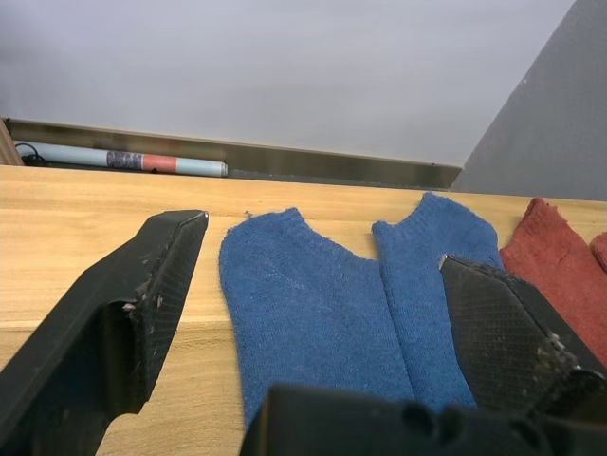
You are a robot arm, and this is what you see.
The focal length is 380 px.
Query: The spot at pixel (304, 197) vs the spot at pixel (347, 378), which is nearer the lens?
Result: The spot at pixel (347, 378)
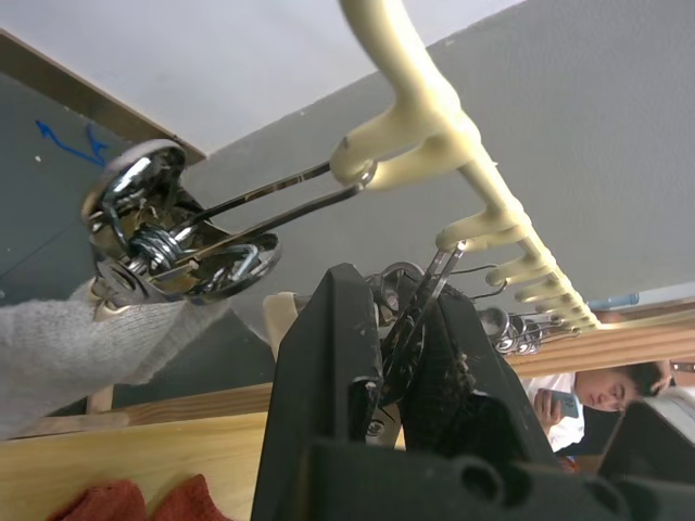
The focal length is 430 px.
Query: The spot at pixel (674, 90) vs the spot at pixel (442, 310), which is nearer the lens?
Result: The spot at pixel (442, 310)
